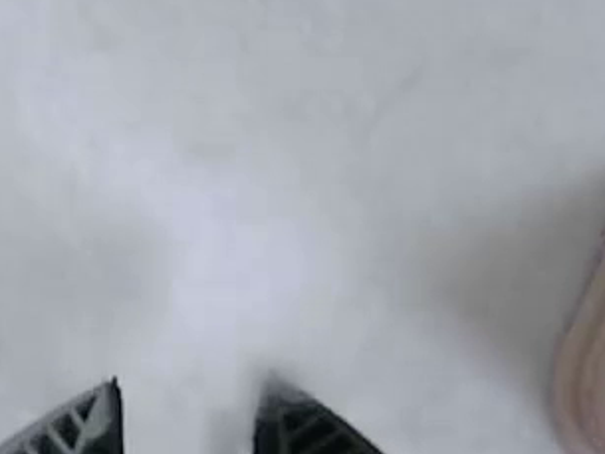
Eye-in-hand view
1. The spot at x=223, y=139 — depth?
A. 0.157 m
B. 0.323 m
A
2. Work out how far the spot at x=40, y=375 is from the camera's viewpoint.
A. 0.272 m
B. 0.087 m
C. 0.153 m
D. 0.482 m
C
3. what is distance between the spot at x=92, y=119 and the spot at x=121, y=62
0.011 m.
4. How far off is the spot at x=92, y=119 from whoever took this picture?
A. 0.153 m
B. 0.094 m
C. 0.250 m
A
5. How far is the spot at x=310, y=371 from me, looking through this camera?
A. 0.090 m
B. 0.161 m
B
6. Find the distance between the spot at x=272, y=163 and the camera.
A. 0.259 m
B. 0.159 m
B
